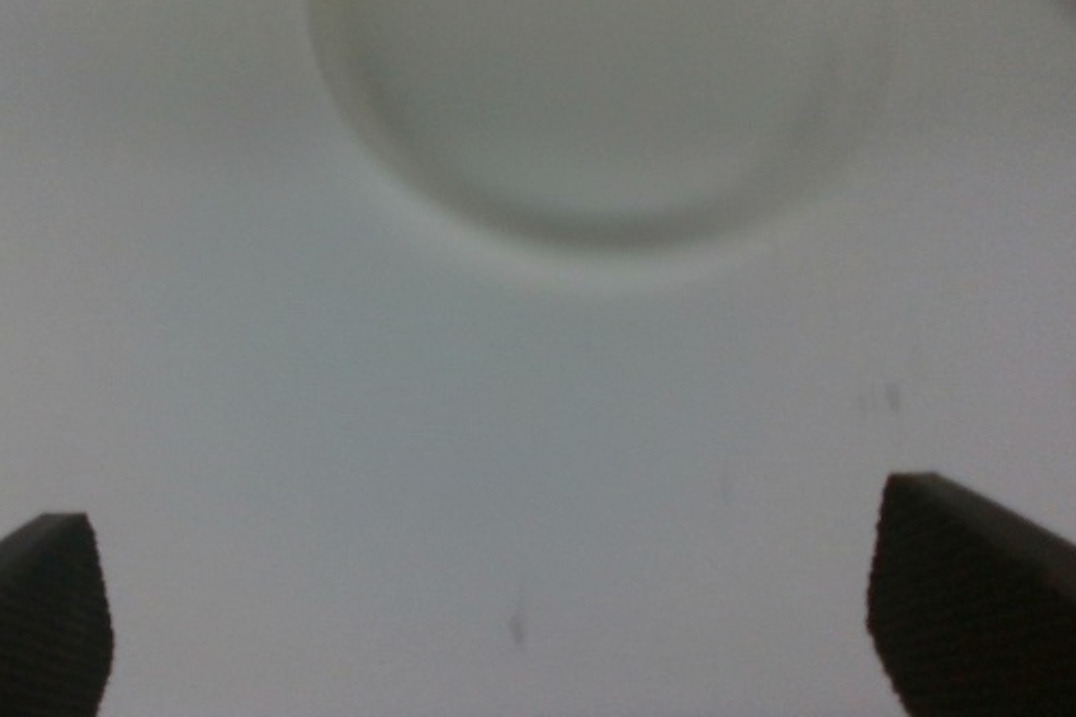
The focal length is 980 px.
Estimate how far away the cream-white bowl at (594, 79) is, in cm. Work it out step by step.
Actual size ≈ 16.4 cm
Edge pixels: (340, 107), (871, 107)
Apparent size = 871 - 340 = 531 px
Distance from the camera = focal length * actual size / apparent size = 980 * 16.4 / 531 = 30.3 cm
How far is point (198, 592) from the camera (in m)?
0.275
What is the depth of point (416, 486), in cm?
28.2
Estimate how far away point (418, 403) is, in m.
0.286
